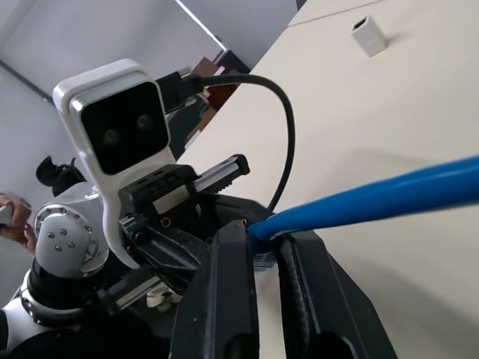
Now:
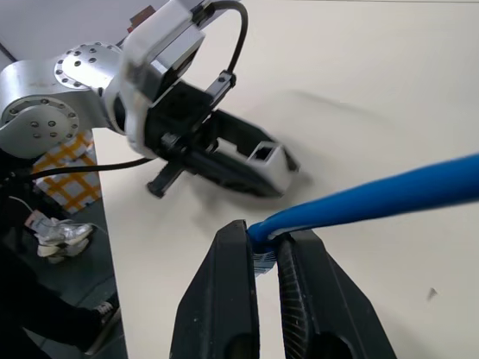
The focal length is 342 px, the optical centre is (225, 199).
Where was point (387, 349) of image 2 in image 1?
on the gripper
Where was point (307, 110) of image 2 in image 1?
[384, 121]
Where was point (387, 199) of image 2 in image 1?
on the gripper
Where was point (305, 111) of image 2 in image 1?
[382, 123]
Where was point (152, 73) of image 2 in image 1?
moved
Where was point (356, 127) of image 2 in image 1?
[447, 128]
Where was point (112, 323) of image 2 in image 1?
out of view
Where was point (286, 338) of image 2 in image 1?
on the gripper
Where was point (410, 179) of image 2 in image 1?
on the gripper
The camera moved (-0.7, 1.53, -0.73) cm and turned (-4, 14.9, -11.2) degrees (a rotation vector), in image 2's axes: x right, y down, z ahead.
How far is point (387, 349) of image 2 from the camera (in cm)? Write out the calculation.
Same point in image 1: it moves with the camera, so can't triangulate
Estimated depth ≈ 5.9 cm
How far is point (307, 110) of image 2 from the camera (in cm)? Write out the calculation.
Same point in image 1: (384, 121)
Lens distortion: small
Corrected for the turn = (384, 121) rotated by (4, -14.9, 11.2) degrees = (301, 125)
Shift in y = 125 − 110 = 15 px
Pixels from centre = 125 − 199 = -74 px
Depth = (focal length × move down − pixels from centre × move ahead) / shift = (342 × 1.53 − (-74) × (-0.73)) / 15 = (523.26 − 54.02) / 15 = 469.24 / 15 = 31.3 cm
